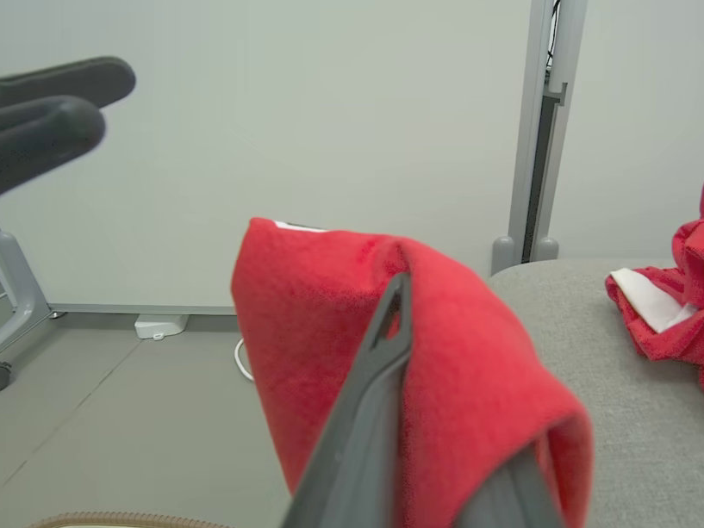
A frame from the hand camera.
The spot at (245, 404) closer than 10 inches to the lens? no
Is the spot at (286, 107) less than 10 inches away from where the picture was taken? no
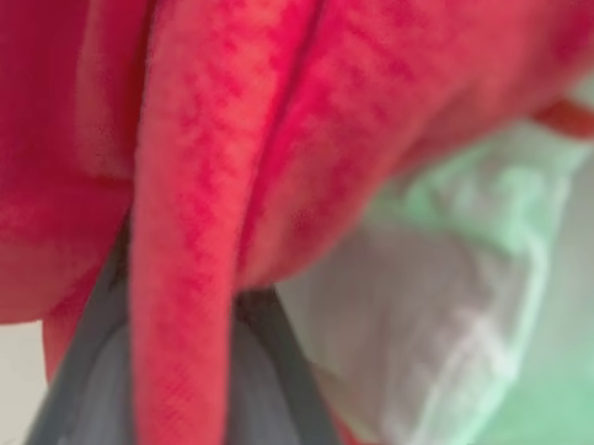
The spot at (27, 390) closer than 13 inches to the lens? no
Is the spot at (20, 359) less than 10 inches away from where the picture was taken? no
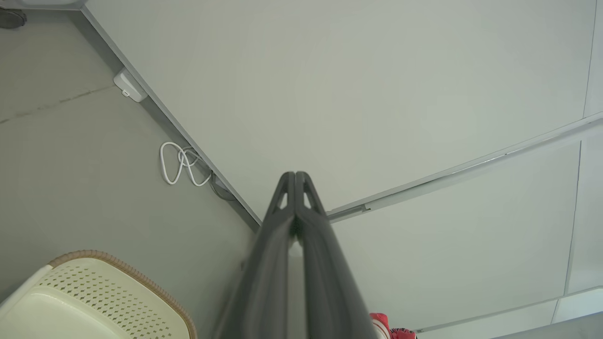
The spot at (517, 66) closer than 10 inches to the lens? no
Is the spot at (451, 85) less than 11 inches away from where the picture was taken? no
